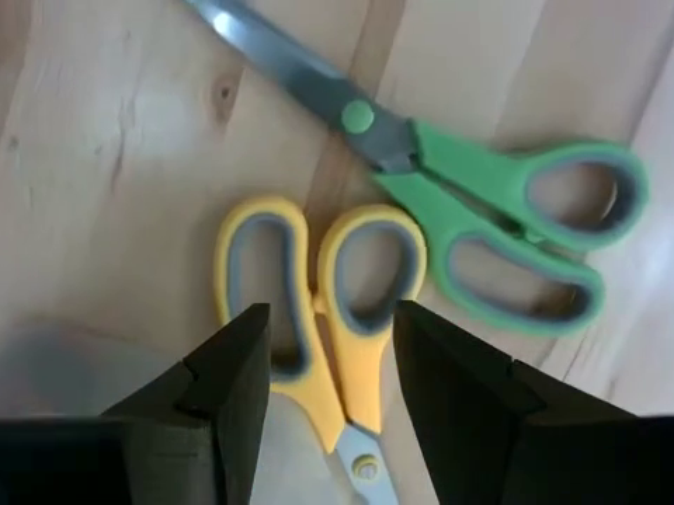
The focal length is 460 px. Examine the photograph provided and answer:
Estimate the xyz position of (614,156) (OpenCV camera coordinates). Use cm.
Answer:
(9.4, -3.3, 16.4)

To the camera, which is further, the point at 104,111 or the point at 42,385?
the point at 42,385

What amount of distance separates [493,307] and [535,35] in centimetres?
9.6

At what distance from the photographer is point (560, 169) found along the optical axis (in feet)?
0.567

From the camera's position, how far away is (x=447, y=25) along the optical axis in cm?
15.2

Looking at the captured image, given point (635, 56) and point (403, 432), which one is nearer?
point (635, 56)

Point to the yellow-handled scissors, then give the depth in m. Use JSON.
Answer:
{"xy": [326, 316], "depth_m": 0.166}

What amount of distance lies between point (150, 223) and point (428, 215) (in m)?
0.096

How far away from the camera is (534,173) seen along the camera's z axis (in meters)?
0.161

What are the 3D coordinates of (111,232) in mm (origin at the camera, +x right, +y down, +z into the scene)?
(-77, -7, 151)

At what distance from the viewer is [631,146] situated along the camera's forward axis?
0.175m

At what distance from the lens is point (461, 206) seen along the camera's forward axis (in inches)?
6.31

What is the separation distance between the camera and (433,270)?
6.67 inches

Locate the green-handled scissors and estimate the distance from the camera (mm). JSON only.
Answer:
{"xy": [490, 197], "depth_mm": 160}

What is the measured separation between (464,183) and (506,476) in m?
0.110

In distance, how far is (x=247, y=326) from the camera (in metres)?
0.090

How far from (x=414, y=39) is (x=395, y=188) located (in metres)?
0.049

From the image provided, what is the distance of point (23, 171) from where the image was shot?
0.141 meters

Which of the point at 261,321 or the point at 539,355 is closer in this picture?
the point at 261,321
